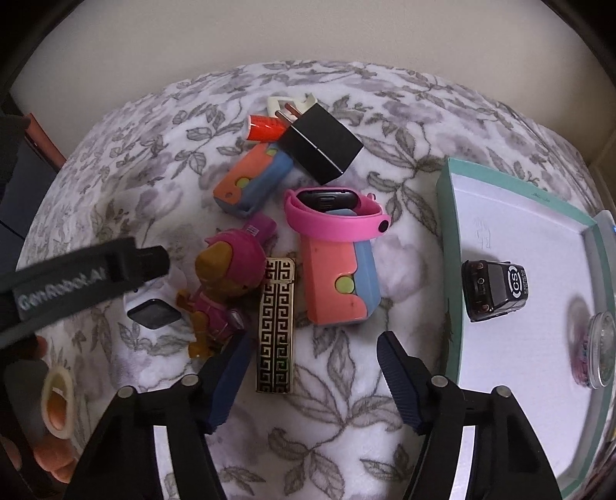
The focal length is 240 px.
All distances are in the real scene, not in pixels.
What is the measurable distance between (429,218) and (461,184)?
4.6cm

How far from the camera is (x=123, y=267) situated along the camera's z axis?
63 mm

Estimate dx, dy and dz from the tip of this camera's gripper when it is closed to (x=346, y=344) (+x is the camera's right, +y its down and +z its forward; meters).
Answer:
(0.019, 0.007, 0.004)

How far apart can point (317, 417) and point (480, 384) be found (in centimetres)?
10.6

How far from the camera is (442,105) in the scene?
0.206 m

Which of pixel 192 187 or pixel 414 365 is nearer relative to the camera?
pixel 414 365

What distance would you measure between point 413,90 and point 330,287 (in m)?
0.285

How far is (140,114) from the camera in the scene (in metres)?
0.299

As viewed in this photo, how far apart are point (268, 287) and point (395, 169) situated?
0.138m

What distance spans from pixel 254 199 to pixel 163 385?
0.493 ft

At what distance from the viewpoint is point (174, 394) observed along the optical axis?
62 mm

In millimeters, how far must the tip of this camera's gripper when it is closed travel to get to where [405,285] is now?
65

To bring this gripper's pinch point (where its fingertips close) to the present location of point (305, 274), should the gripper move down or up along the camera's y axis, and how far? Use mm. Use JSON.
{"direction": "up", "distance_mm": 34}

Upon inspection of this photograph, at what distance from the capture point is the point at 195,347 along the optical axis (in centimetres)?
11.7

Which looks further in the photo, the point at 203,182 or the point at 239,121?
the point at 239,121

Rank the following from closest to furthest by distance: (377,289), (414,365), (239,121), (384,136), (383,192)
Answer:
(414,365) < (377,289) < (383,192) < (384,136) < (239,121)

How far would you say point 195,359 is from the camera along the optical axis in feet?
0.448

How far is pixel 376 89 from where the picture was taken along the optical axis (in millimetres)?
221

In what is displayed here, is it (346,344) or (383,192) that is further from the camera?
(383,192)

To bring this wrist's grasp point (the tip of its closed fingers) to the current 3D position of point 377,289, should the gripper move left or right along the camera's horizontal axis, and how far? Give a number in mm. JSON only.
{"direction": "right", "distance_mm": 35}

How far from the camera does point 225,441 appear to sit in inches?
4.56

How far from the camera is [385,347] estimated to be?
102 mm

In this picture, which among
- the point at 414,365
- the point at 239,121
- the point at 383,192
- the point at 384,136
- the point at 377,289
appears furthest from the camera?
the point at 239,121

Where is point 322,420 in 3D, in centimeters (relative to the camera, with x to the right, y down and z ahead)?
(0.6, 8.7, 11.8)

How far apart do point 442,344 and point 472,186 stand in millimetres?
127

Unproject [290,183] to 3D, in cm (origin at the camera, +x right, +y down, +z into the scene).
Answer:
(-1.7, -6.9, 17.8)

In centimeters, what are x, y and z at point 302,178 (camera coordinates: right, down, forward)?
(-0.7, -7.3, 17.8)
